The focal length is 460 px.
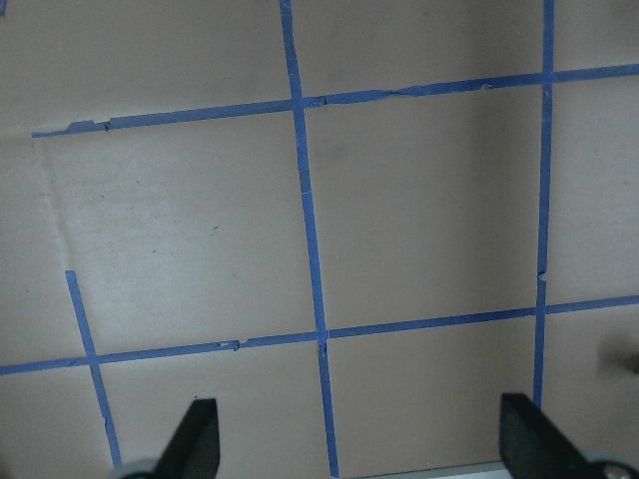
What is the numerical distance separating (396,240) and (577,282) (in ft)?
0.678

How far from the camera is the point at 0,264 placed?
0.465 metres

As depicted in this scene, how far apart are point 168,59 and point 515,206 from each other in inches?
14.36

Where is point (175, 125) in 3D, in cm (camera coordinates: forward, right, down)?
(43.5, -13.7, -10.9)

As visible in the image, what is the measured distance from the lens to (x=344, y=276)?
487 millimetres

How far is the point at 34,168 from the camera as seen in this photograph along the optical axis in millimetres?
440

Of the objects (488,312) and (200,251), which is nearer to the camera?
(200,251)

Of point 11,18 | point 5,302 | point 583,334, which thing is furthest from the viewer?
point 583,334

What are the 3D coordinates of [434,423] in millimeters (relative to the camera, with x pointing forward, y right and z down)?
(546, 134, 215)

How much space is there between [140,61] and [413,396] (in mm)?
450

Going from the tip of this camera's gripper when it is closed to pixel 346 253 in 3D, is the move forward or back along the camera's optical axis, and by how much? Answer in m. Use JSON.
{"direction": "forward", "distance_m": 0.320}

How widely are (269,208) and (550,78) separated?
0.973 ft

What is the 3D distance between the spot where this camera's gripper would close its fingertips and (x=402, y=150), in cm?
33.3

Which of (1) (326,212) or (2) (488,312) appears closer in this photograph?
(1) (326,212)

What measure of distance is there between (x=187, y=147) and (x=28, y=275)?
213mm

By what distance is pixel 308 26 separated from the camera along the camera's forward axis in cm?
41.6

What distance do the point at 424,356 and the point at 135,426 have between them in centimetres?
33.6

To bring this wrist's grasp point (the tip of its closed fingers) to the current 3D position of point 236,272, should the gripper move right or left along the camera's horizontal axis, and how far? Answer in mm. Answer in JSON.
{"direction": "left", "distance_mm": 100}

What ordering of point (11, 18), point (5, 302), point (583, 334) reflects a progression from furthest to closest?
point (583, 334), point (5, 302), point (11, 18)

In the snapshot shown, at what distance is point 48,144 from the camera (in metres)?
0.435

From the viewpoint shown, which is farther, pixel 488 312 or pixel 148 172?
pixel 488 312

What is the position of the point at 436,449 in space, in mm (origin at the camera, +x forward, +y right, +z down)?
(556, 139, 251)

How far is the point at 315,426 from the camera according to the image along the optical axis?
1.765 feet

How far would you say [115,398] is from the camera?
0.513 metres

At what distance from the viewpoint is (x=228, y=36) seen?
1.363ft

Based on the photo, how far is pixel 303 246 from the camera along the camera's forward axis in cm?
47.6

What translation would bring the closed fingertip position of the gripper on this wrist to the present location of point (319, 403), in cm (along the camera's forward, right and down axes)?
(36.9, -1.4, 12.8)
